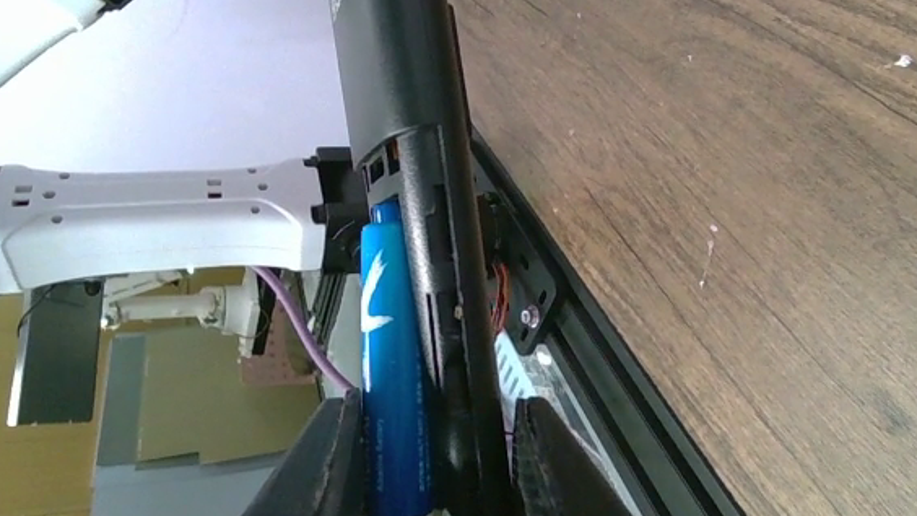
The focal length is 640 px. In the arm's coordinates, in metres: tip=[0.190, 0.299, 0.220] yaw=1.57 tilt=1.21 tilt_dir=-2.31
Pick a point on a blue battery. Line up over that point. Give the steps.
Blue battery: pixel (400, 497)
Spot straight below the gripper: (467, 434)
Error right in the picture ~ 0.003 m
Error up in the picture ~ -0.007 m
Picture right, in the arm's axes = (cos(yaw), sin(yaw)) = (cos(1.57), sin(1.57)) = (0.001, 1.000)
Picture up, in the arm's axes = (-sin(yaw), cos(yaw)) = (-1.000, 0.001)
Move = error right * picture right + error up * picture up = 0.003 * (0.001, 1.000) + (-0.007) * (-1.000, 0.001) = (0.007, 0.003) m
Goal = tip + move = (0.190, 0.299) + (0.007, 0.003) = (0.197, 0.302) m
Length of the move = sqrt(0.007**2 + 0.003**2) = 0.008 m
Already lined up (within 0.02 m)? 0.008 < 0.02, so yes
